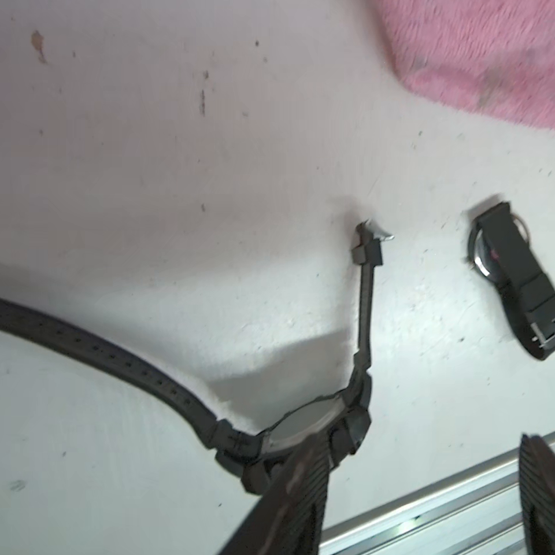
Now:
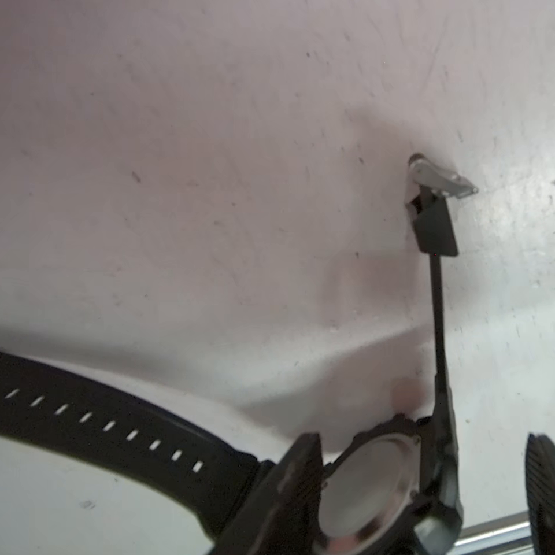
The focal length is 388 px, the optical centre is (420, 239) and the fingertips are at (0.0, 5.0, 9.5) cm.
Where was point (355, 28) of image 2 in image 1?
[342, 161]
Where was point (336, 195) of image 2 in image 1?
[314, 239]
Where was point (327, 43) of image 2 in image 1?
[328, 165]
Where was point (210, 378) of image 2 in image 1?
[192, 354]
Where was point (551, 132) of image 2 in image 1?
[423, 226]
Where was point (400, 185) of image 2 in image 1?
[349, 240]
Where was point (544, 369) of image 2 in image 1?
[414, 368]
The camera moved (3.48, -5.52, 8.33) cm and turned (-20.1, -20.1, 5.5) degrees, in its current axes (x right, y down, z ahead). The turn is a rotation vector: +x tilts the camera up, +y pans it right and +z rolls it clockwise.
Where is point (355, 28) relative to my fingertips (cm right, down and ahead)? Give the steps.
In image 1: (342, 161)
Lens distortion: small
With the camera's turn undone = (342, 161) rotated by (20.1, 20.1, -5.5) degrees = (464, 5)
Parallax in x = 464 - 355 = 109 px
Pixels from centre = 464 - 420 = 44 px
Depth = (focal length * move right - pixels from centre * move ahead) / parallax = (388 * 3.48 - 44 * 8.33) / 109 = (1350.24 - 366.52) / 109 = 983.72 / 109 = 9.0 cm
Right of the camera ≈ -1.5 cm
Down from the camera ≈ -4.6 cm
Offset = (right, down, depth) - fingertips = (-1.5, -4.6, 9.0) - (0.0, 5.0, 9.5) = (-1.5, -9.6, -0.5) cm
Between the fingers? no
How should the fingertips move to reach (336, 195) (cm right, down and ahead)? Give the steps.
In image 1: (314, 239)
Lens distortion: small
With the camera's turn undone = (314, 239) rotated by (20.1, 20.1, -5.5) degrees = (445, 102)
Parallax in x = 445 - 336 = 109 px
Pixels from centre = 445 - 420 = 25 px
Depth = (focal length * move right - pixels from centre * move ahead) / parallax = (388 * 3.48 - 25 * 8.33) / 109 = (1350.24 - 208.25) / 109 = 1141.99 / 109 = 10.5 cm
Right of the camera = (x - centre x) * depth / focal length = (336 - 420) * 10.5 / 388 = -2.3 cm
Down from the camera = (y - centre y) * depth / focal length = (195 - 239) * 10.5 / 388 = -1.2 cm
Offset = (right, down, depth) - fingertips = (-2.3, -1.2, 10.5) - (0.0, 5.0, 9.5) = (-2.3, -6.2, 1.0) cm
Between the fingers? no
